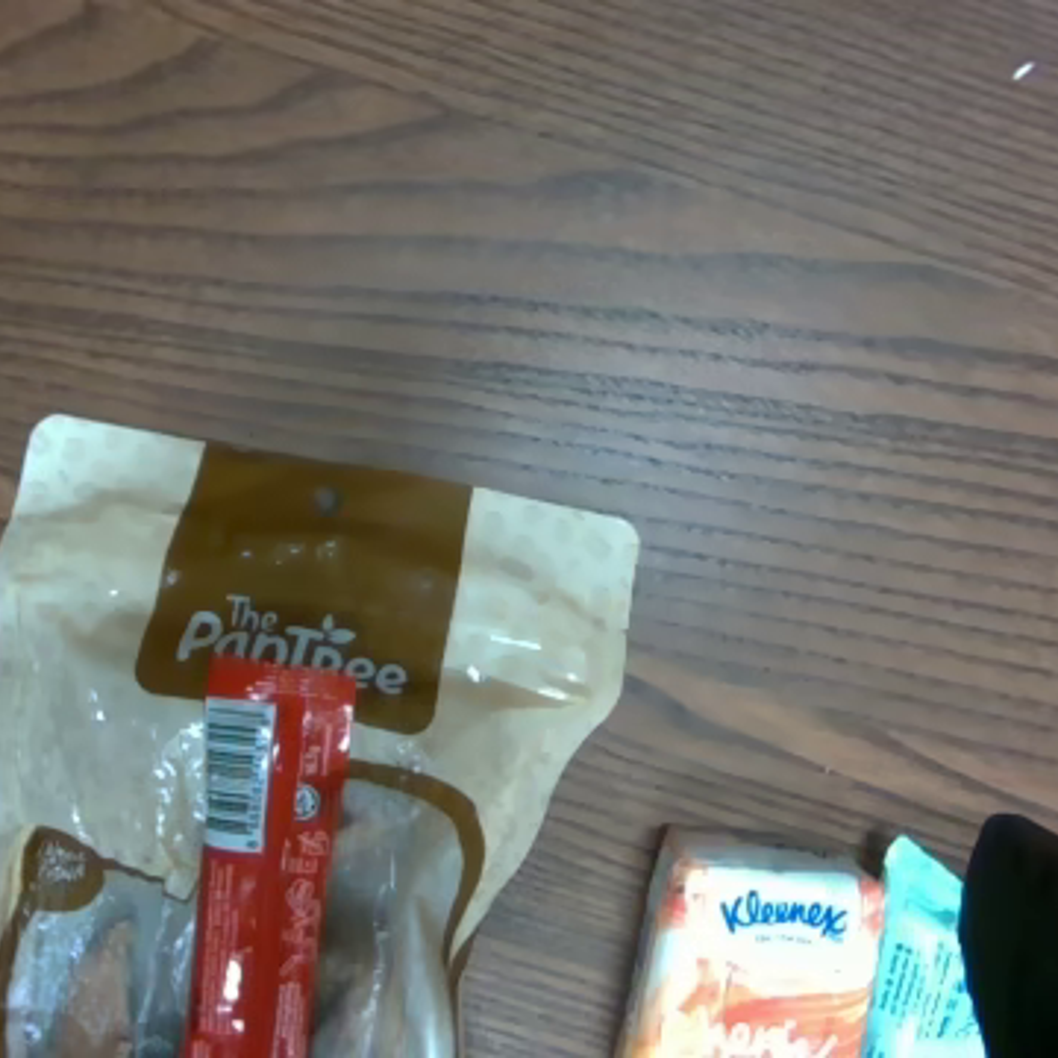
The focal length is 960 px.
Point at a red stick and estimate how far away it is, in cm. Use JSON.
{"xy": [263, 880], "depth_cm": 21.0}
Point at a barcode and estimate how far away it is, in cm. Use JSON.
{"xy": [233, 771], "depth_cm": 21.2}
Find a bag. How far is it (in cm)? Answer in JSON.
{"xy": [312, 589], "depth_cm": 22.9}
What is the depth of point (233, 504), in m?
0.236
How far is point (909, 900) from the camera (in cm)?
23.3
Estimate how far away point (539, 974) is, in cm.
25.0
